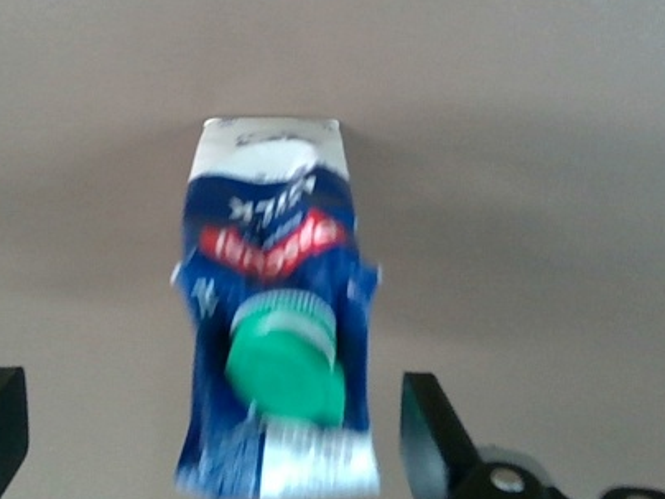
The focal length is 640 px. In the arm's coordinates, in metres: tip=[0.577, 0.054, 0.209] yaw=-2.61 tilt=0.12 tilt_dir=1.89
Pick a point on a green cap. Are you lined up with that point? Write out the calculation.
Green cap: pixel (282, 368)
Where the gripper would land: (224, 360)
Gap right in the image ≈ 0.016 m
Gap up in the image ≈ 0.001 m
Image right, in the arm's axes = (cos(yaw), sin(yaw)) = (cos(-2.61), sin(-2.61)) = (-0.862, -0.507)
Image up, in the arm's axes = (-sin(yaw), cos(yaw)) = (0.507, -0.862)
Move = gap right × image right + gap up × image up = 0.016 × (-0.862, -0.507) + 0.001 × (0.507, -0.862) = (-0.013, -0.009) m
New position = tip + move = (0.577, 0.054) + (-0.013, -0.009) = (0.564, 0.045) m
Length of the move = √((-0.013)² + (-0.009)²) = 0.016 m
Lined up (within 0.02 m)? 0.016 < 0.02, so yes
